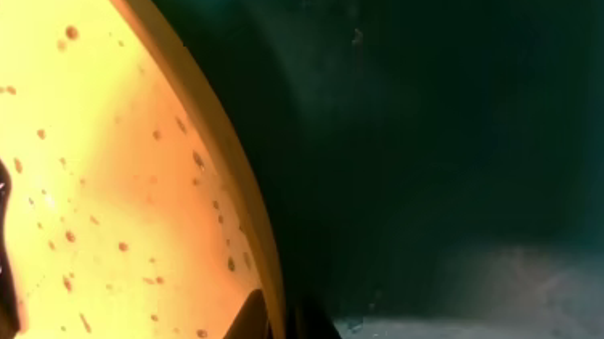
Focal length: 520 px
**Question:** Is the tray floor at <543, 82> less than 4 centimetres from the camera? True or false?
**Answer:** False.

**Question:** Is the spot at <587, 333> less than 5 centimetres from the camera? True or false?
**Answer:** False.

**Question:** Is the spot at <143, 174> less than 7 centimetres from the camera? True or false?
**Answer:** False.

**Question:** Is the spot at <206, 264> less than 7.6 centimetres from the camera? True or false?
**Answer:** False.

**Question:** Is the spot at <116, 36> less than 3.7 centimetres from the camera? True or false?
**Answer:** False.

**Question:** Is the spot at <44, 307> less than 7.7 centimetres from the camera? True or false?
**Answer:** False.

